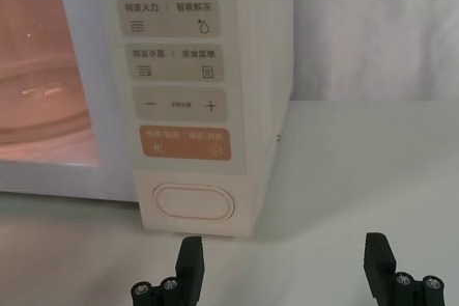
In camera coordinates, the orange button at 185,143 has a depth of 10.1 in.
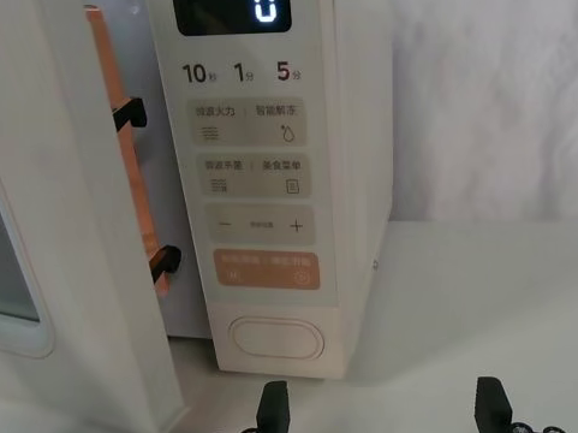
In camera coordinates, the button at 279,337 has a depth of 10.8 in.
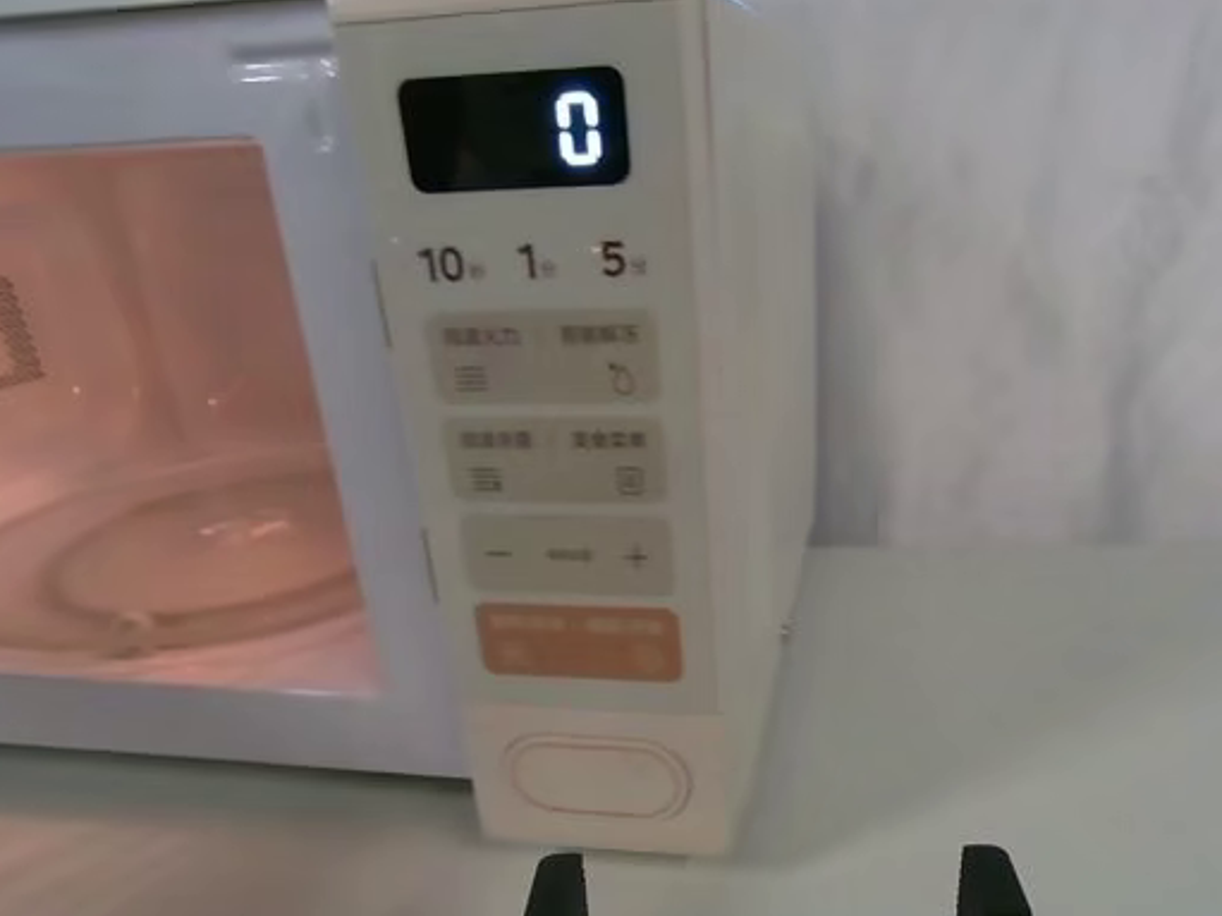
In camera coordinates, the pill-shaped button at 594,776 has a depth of 11.0 in.
